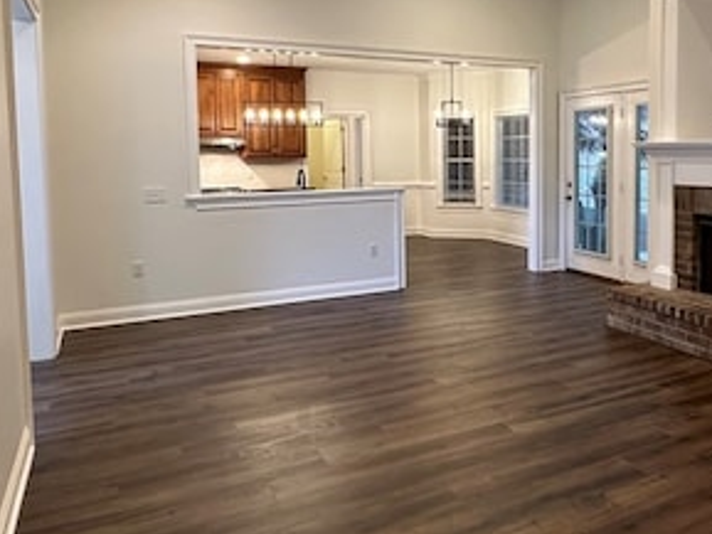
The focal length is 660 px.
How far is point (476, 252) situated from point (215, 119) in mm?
4301

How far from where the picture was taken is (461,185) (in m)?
10.3

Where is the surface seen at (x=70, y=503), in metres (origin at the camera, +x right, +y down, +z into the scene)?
(-1.12, 0.93, 3.04)

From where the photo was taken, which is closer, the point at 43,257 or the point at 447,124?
the point at 43,257

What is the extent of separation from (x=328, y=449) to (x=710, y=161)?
133 inches

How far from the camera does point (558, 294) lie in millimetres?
6289

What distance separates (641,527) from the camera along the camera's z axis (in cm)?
250

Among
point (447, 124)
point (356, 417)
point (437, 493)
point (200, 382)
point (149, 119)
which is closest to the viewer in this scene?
point (437, 493)

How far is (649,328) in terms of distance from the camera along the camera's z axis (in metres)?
4.70

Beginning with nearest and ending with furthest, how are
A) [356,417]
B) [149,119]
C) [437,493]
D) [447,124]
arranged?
[437,493], [356,417], [149,119], [447,124]

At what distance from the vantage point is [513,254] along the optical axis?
865 cm

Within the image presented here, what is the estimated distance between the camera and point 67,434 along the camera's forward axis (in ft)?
12.2

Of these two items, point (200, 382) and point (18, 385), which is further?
point (200, 382)

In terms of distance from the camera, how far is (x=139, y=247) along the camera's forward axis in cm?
584

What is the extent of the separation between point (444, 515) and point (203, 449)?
51.6 inches

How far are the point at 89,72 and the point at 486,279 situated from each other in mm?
4230

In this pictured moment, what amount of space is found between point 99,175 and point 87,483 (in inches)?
122

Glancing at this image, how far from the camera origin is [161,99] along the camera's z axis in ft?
18.6

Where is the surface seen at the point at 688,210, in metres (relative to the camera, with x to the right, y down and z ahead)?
(2.59, -0.44, 4.76)

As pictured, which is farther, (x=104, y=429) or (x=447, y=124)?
(x=447, y=124)

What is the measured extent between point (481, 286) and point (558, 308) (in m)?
1.14

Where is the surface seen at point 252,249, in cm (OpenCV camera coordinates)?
(-88, -20, 619)

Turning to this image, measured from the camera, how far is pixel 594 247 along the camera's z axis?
7073 millimetres
